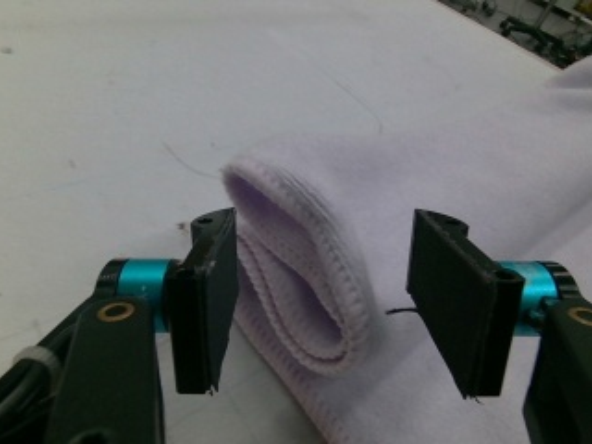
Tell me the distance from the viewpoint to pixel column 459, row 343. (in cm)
7.8
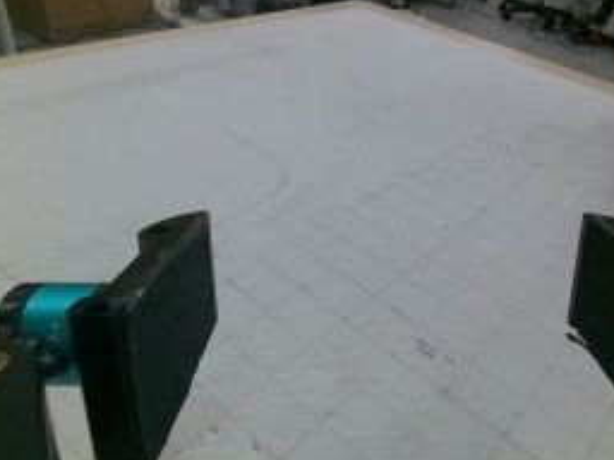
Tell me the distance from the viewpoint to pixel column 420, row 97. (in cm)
40.0
